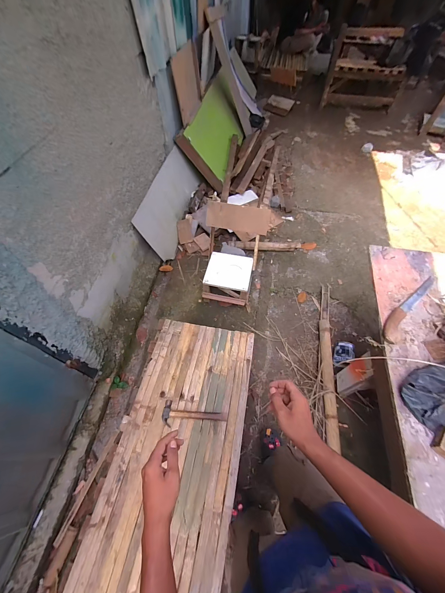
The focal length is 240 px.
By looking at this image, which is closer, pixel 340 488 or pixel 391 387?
pixel 340 488

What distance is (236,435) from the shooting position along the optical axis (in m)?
0.888

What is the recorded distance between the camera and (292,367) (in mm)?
1447

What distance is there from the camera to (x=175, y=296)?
170.4 cm

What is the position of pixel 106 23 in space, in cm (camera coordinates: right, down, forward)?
(-50.0, -117.7, 102.7)

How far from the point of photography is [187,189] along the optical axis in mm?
2079

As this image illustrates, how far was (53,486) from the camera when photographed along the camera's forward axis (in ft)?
3.575

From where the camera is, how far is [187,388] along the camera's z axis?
0.981 m

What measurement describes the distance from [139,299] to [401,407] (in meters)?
1.471

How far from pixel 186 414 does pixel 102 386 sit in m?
0.685

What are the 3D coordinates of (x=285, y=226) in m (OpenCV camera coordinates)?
(0.550, -0.609, 2.071)

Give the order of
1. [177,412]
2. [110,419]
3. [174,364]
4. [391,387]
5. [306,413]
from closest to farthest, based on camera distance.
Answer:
[306,413], [391,387], [177,412], [174,364], [110,419]

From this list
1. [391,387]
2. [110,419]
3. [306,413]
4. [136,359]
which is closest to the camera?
[306,413]

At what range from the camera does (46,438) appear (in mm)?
1027

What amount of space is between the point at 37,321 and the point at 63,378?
1.074ft

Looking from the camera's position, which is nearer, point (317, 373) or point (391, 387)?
point (391, 387)

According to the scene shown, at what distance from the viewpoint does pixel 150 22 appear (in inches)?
53.45

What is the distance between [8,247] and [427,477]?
1351 mm

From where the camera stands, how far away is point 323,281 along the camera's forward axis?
5.699 ft

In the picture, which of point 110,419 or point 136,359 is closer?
point 110,419

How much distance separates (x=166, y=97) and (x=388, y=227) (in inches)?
80.83

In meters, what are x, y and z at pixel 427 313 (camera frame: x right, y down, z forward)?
(0.699, 0.057, 0.816)

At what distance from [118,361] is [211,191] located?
163.0cm
